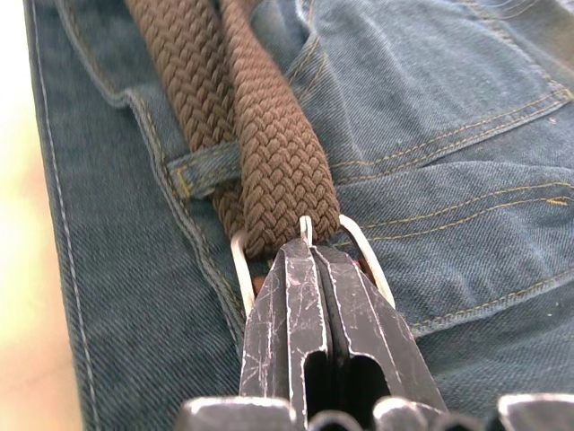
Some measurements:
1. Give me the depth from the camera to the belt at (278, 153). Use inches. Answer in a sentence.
The camera is separated from the belt at (278, 153) by 4.1 inches.
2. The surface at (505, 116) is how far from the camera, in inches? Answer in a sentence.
The surface at (505, 116) lies at roughly 7.2 inches from the camera.
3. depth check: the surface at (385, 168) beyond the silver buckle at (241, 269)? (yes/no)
Yes
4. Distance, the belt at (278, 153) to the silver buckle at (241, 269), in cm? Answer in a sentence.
The real-world distance between the belt at (278, 153) and the silver buckle at (241, 269) is approximately 3.5 centimetres.
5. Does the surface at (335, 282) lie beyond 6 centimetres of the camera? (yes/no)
Yes
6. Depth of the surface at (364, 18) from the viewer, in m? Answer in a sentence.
From where the picture was taken, the surface at (364, 18) is about 0.191 metres away.
